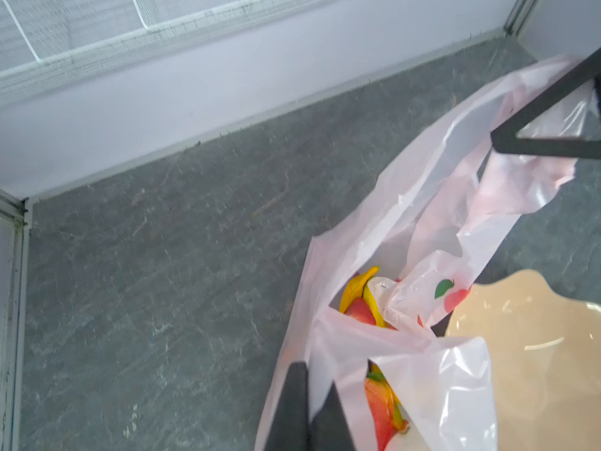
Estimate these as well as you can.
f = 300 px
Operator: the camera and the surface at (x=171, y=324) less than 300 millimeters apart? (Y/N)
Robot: N
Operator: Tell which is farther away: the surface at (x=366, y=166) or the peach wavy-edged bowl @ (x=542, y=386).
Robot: the surface at (x=366, y=166)
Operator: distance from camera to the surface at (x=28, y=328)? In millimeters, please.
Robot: 507 millimeters
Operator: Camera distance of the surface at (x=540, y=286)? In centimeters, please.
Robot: 41.5 centimeters
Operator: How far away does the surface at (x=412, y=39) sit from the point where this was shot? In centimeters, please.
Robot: 65.1 centimeters
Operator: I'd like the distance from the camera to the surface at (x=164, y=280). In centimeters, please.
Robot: 52.0 centimeters
